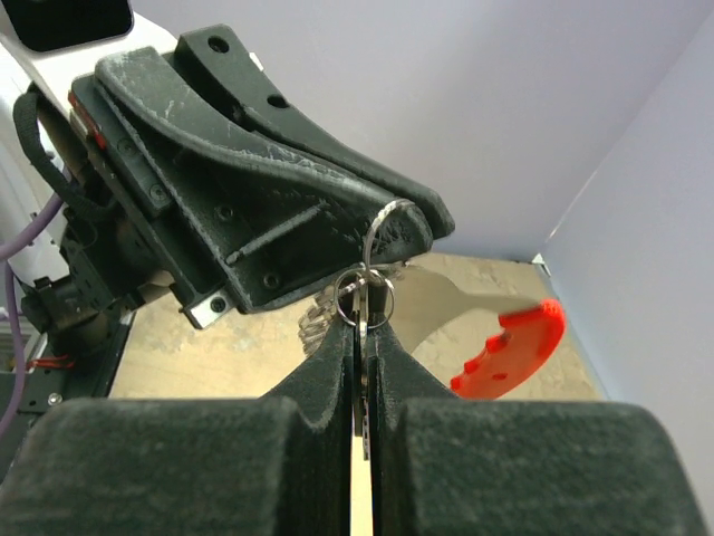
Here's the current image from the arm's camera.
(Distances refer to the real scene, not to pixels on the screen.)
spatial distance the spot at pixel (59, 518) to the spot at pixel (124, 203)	0.156 m
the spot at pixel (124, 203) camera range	0.162 m
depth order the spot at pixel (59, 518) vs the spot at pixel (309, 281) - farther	the spot at pixel (309, 281)
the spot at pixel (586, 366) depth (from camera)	0.731 m
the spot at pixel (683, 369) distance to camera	0.602 m
